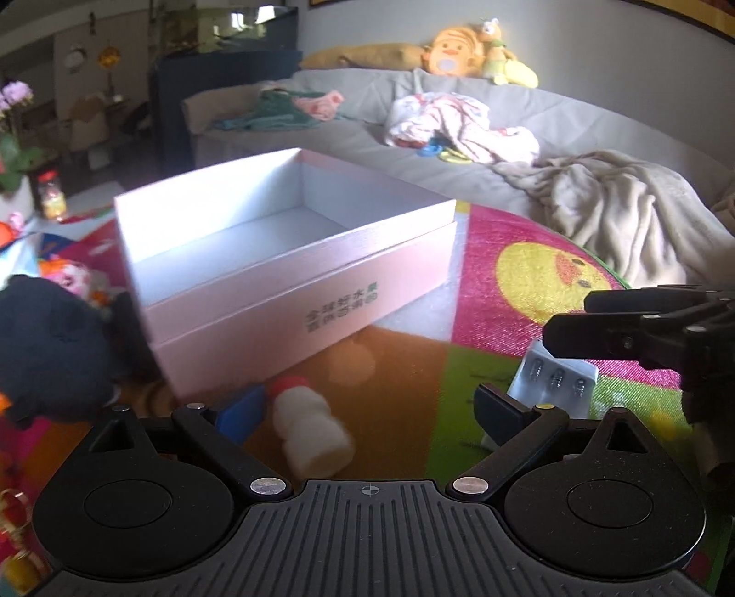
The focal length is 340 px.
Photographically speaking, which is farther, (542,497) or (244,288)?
(244,288)

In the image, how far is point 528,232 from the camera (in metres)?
0.329

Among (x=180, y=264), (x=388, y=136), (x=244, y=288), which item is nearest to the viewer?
(x=244, y=288)

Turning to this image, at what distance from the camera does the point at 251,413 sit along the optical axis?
0.119 meters

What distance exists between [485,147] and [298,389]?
95.8 centimetres

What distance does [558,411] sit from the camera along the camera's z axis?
89 mm

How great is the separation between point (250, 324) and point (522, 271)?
0.751 feet

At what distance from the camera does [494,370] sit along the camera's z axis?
191 mm

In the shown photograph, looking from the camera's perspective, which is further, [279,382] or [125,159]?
[125,159]

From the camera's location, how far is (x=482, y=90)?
102.6 cm

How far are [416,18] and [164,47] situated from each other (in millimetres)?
1631

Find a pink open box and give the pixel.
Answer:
(294,257)

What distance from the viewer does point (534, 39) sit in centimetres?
92.2

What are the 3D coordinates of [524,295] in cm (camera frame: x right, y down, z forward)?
(12.4, -0.6, 25.2)

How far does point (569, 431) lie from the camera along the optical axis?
0.080 meters

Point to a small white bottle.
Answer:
(312, 432)

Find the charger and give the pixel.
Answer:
[556,381]

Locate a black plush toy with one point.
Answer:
(50, 354)

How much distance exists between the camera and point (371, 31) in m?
1.446

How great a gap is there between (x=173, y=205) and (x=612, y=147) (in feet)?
3.784

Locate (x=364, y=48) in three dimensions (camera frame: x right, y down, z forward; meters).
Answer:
(-0.014, -1.223, 1.320)
